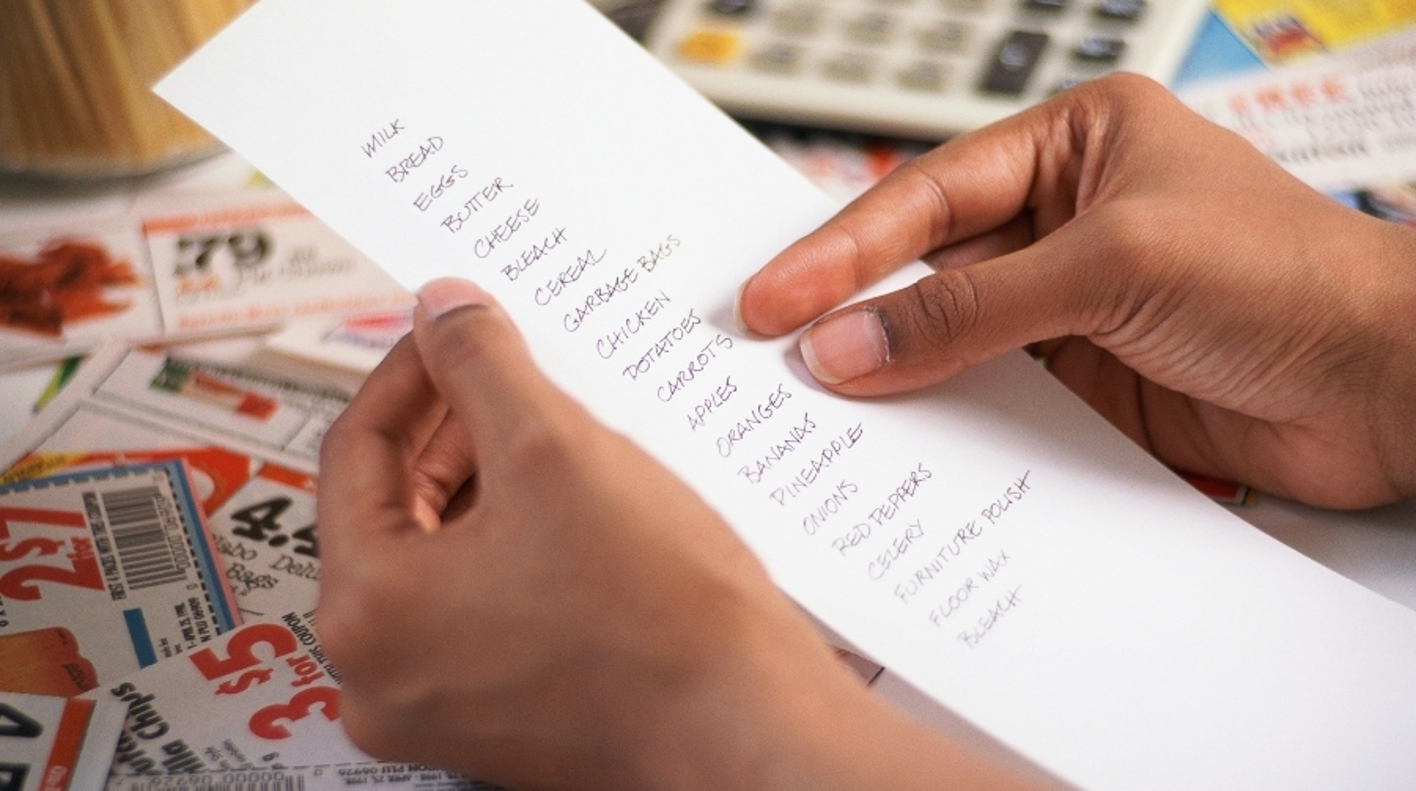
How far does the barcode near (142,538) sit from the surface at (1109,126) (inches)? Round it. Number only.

10

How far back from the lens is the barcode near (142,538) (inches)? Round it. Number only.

16

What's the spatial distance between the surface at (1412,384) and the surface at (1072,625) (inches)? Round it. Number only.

4

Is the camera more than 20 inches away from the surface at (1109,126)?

No

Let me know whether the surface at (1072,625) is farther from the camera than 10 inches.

Yes

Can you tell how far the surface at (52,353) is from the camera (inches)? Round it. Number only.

18

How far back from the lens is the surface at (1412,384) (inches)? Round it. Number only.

16

